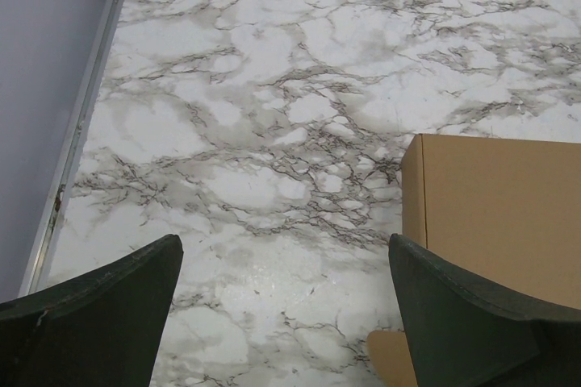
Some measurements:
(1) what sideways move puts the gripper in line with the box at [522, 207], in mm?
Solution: right: 204 millimeters
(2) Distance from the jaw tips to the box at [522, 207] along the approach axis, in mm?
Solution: approx. 108 millimeters
